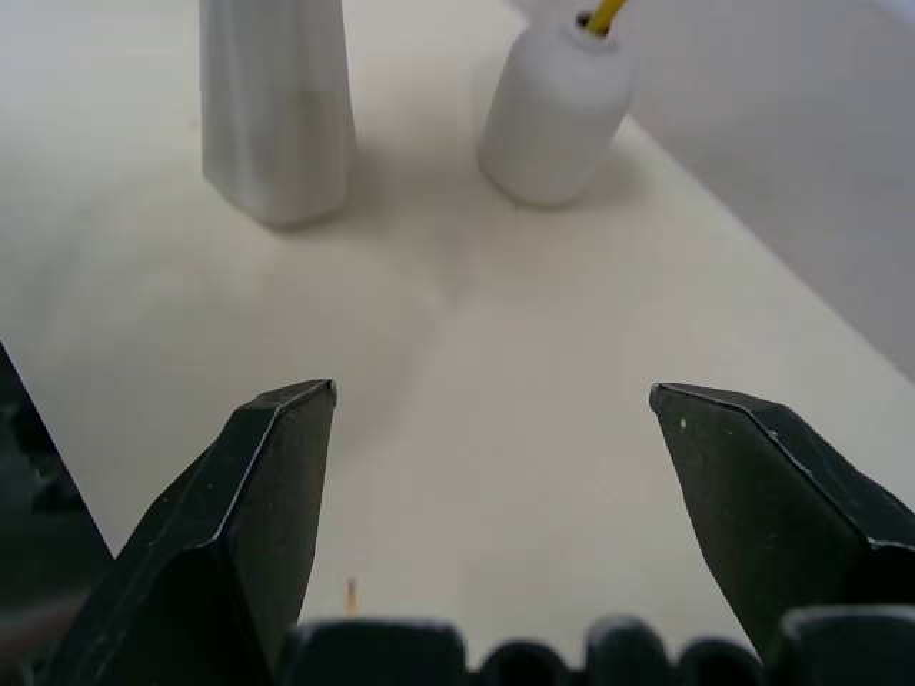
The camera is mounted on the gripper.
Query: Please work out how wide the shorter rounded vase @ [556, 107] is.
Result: 7.1 cm
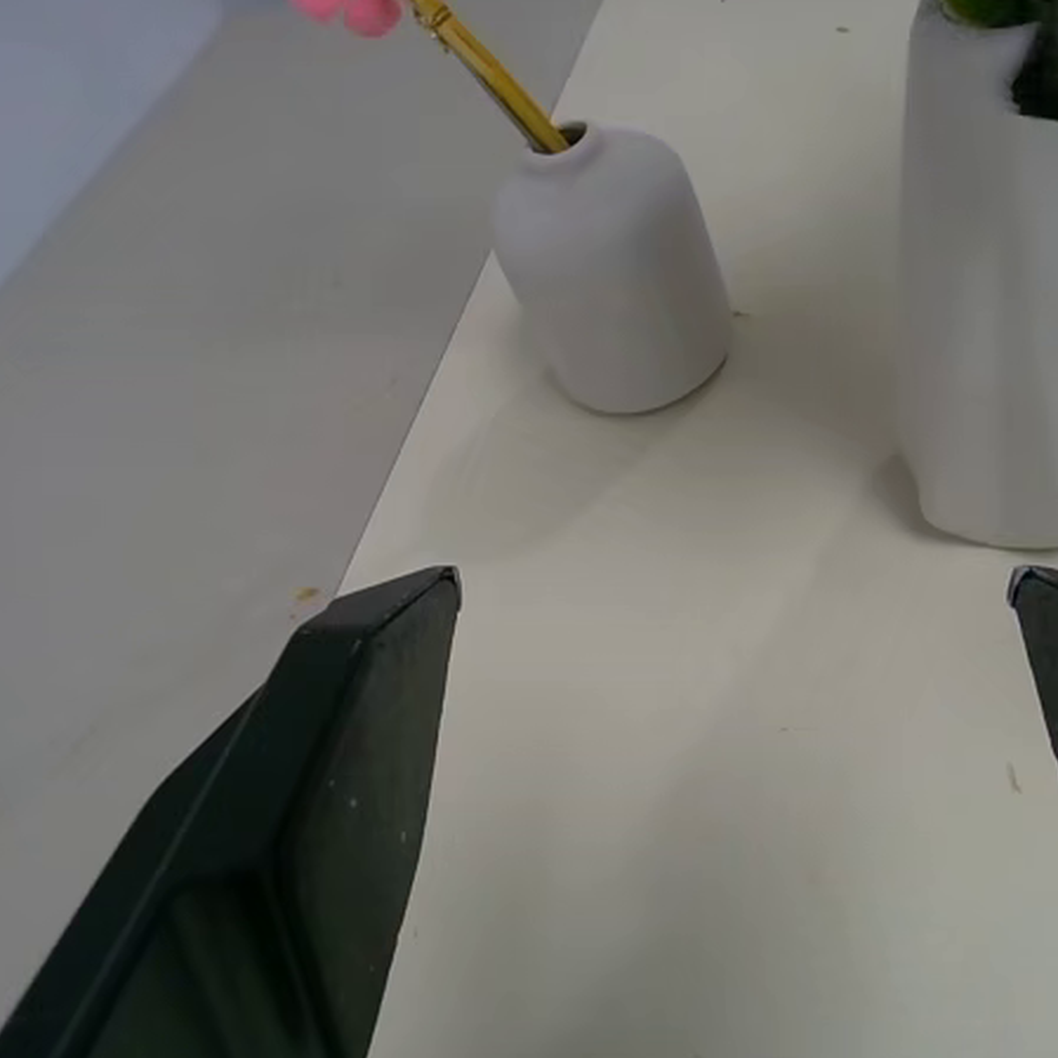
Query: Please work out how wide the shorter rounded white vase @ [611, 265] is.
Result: 7.3 cm
